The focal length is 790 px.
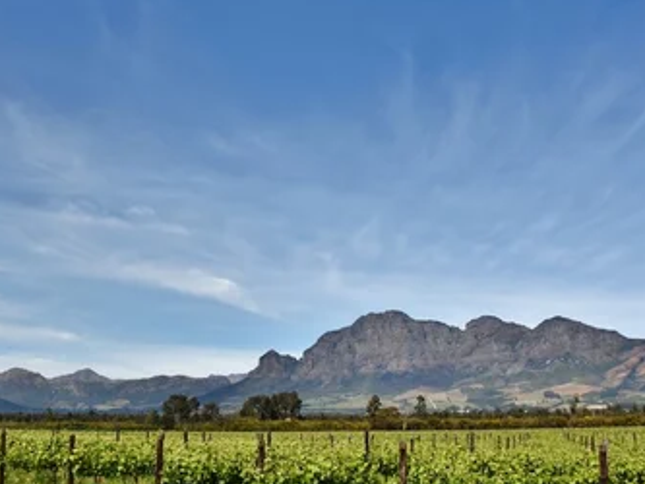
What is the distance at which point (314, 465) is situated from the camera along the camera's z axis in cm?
1934

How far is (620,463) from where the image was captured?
2677 centimetres

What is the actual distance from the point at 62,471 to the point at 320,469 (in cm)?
1573

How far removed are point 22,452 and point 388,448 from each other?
14.4 m

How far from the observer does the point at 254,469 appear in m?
19.8

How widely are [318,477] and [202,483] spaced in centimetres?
416

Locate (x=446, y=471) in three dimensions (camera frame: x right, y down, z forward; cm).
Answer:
(283, 527, 1829)

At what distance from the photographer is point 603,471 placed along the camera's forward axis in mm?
16503

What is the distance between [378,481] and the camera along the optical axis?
68.0ft

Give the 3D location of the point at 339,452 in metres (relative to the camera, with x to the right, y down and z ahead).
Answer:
(0.46, 5.80, 21.84)

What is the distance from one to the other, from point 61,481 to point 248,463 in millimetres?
11236

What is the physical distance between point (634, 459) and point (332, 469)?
13.0 meters

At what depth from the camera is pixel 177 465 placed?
2177 cm

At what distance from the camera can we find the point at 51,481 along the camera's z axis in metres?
29.2

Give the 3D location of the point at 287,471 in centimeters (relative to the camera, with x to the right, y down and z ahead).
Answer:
(-87, 563, 1932)

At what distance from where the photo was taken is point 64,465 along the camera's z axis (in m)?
27.6

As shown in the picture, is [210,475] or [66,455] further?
[66,455]

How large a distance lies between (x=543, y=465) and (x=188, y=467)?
394 inches

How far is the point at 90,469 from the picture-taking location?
26799mm
